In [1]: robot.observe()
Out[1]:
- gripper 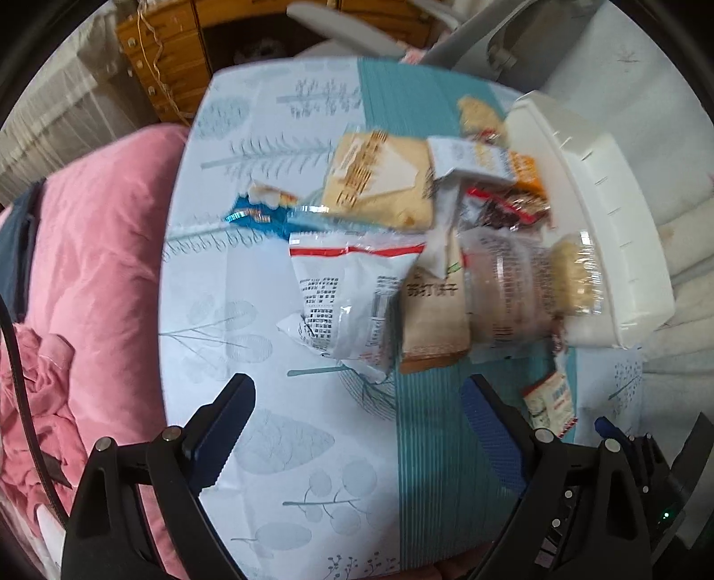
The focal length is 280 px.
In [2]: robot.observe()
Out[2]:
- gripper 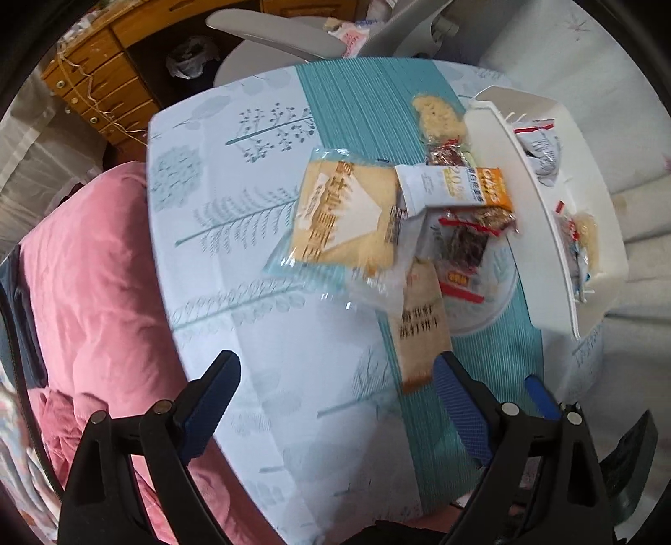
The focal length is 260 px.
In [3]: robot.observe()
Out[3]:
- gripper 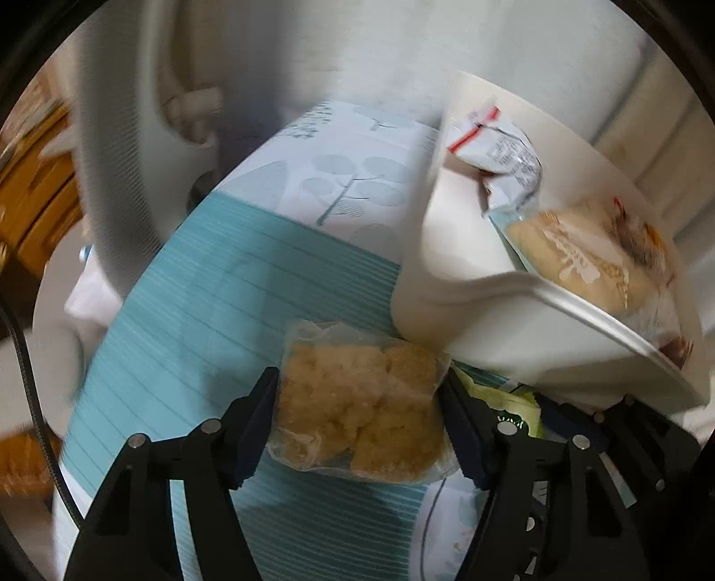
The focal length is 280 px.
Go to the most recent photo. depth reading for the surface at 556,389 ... 118 millimetres
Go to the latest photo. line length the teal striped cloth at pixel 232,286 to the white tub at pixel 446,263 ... 128 millimetres
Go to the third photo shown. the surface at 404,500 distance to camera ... 105 millimetres
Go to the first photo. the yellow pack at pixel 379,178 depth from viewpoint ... 221 millimetres
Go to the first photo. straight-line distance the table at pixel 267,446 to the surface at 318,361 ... 86 millimetres
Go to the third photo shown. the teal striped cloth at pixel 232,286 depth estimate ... 142 millimetres
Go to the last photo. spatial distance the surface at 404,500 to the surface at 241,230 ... 178 millimetres
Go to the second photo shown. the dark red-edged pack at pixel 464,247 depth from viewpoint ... 246 millimetres
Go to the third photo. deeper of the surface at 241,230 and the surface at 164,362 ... the surface at 241,230
